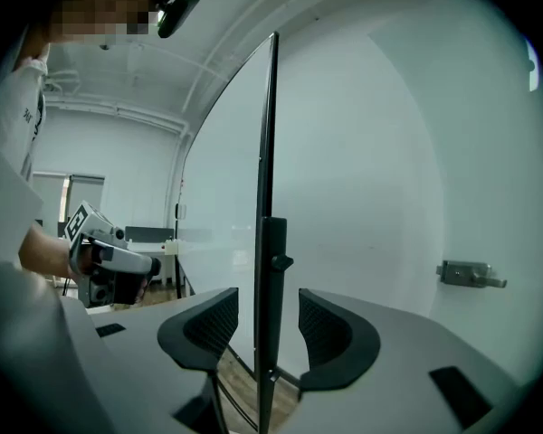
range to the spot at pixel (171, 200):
221.9 centimeters
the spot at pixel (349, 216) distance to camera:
59.0 centimeters
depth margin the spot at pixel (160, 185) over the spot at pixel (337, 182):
144.1 centimeters
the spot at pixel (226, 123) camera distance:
35.3 centimeters
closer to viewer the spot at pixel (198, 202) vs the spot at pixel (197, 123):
The spot at pixel (198, 202)
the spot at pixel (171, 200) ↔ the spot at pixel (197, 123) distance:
178.8 centimeters
